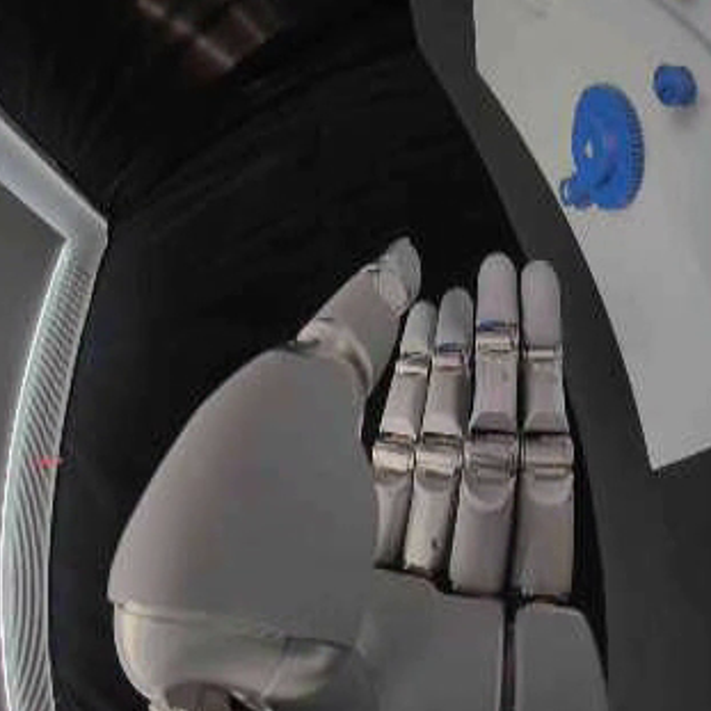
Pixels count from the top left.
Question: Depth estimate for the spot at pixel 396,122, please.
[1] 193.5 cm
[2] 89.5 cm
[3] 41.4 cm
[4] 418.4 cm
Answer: 2

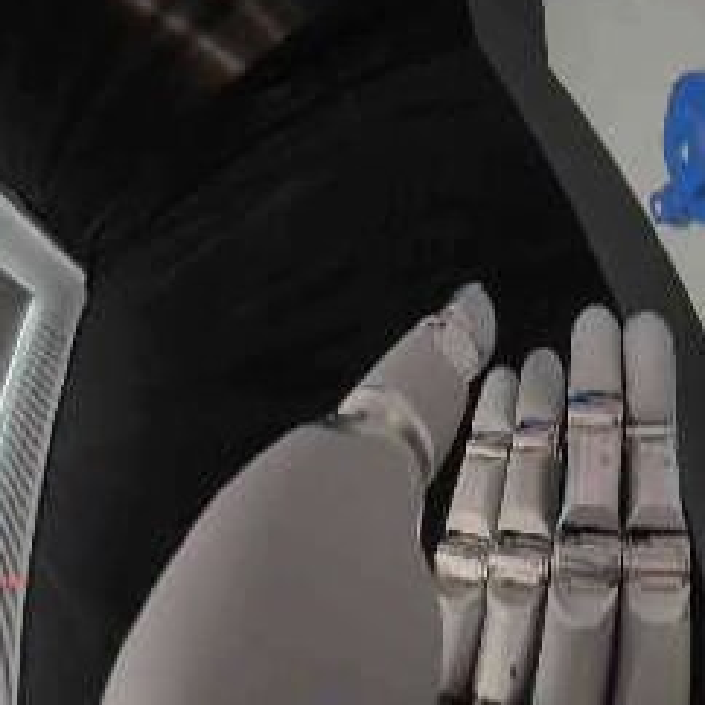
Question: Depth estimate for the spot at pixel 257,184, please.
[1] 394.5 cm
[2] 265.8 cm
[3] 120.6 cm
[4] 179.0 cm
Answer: 3

